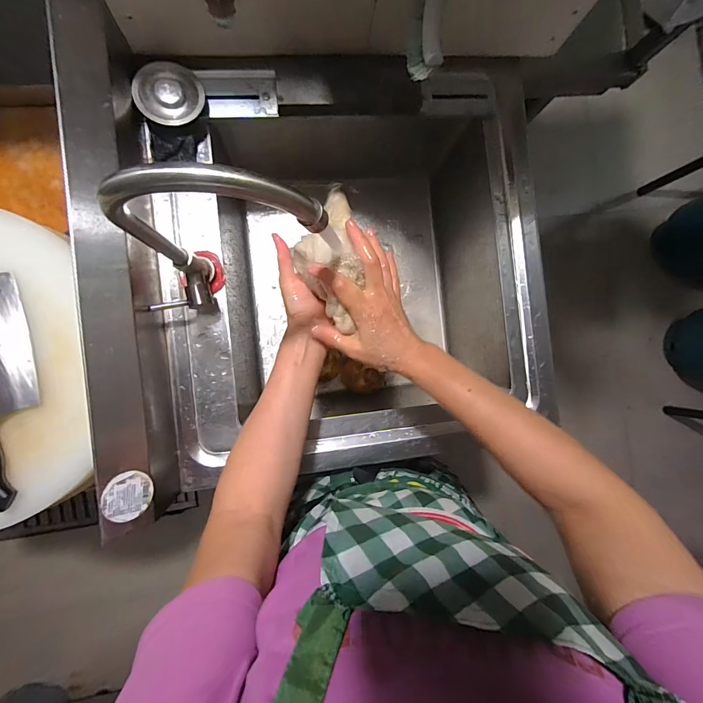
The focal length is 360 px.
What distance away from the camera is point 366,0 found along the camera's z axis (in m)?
0.424

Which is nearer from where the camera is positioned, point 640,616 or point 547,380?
point 640,616

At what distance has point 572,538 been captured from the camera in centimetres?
30.1

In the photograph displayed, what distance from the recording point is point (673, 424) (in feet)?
4.936

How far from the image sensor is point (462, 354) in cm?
70.2

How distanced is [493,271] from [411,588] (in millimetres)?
468

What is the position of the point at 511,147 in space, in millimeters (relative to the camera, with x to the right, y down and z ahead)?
(238, -303, 539)

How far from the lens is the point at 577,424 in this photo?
5.584 ft

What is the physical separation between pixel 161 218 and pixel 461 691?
547mm

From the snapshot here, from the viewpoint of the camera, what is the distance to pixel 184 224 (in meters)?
0.487

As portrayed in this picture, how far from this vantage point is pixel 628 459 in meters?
1.545

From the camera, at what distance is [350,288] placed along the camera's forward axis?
37.2 centimetres

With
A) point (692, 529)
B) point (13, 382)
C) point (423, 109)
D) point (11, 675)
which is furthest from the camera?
point (692, 529)

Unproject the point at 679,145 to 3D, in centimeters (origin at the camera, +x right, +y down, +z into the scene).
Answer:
(121.8, -76.3, 134.5)

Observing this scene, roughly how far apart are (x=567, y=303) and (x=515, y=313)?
4.094ft

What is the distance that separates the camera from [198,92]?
1.489 ft

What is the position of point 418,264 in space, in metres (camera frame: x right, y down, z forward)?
(0.136, -0.176, 0.733)

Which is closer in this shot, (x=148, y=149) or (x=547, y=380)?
(x=148, y=149)

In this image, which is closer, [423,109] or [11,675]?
[423,109]

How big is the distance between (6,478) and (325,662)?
466mm

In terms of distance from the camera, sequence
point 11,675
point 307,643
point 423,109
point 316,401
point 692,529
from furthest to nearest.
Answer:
point 692,529 > point 11,675 > point 316,401 > point 423,109 > point 307,643

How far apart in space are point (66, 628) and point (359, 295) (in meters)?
1.639

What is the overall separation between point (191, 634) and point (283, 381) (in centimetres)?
22.7
